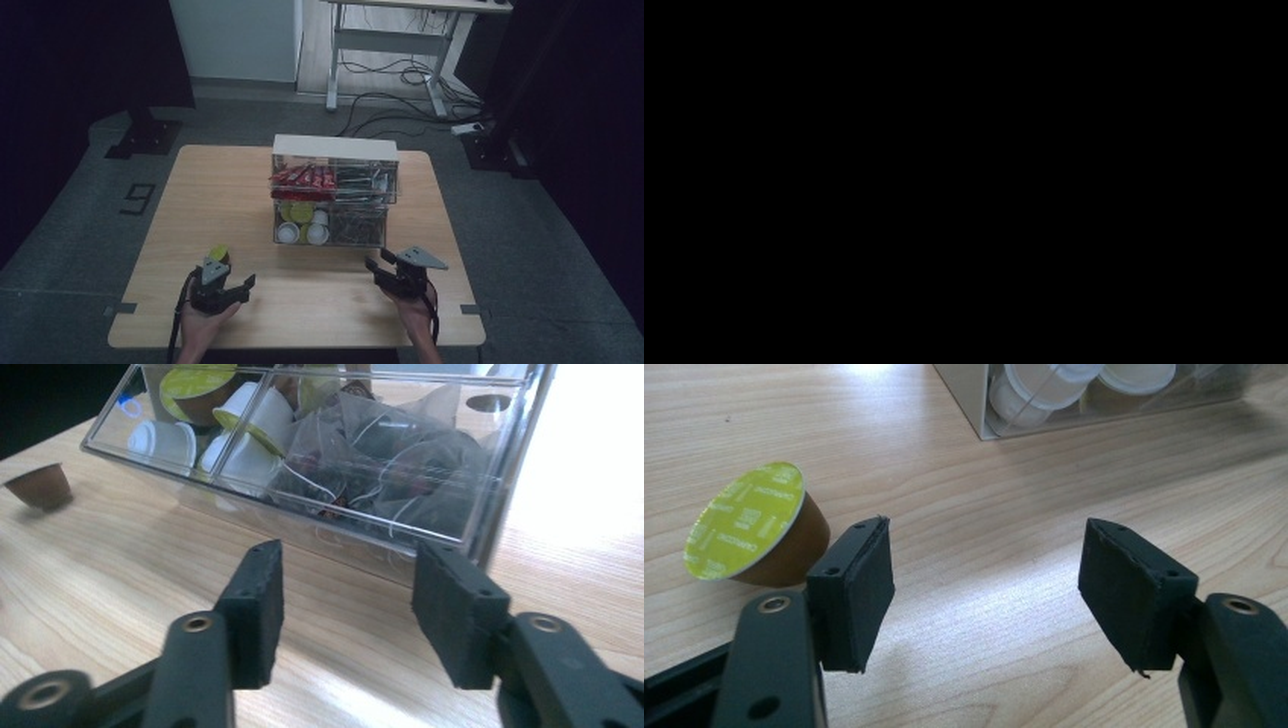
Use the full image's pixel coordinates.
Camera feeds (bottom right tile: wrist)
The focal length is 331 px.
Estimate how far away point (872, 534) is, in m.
0.094
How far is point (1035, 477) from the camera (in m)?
0.204
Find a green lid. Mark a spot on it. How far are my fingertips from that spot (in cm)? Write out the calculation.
Where the fingertips would meet: at (980, 531), depth ~ 10.8 cm
Green lid: at (751, 526), depth ~ 12.1 cm
Forward = object depth - fingertip depth = 12.1 - 10.8 = 1.3 cm
Right of the fingertips ~ -8.4 cm
Down from the fingertips ~ -0.2 cm
Straight-line distance = sqrt(forward**2 + right**2 + down**2) = sqrt(1.3**2 + (-8.4)**2 + (-0.2)**2) = 8.5 cm
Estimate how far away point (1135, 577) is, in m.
0.080
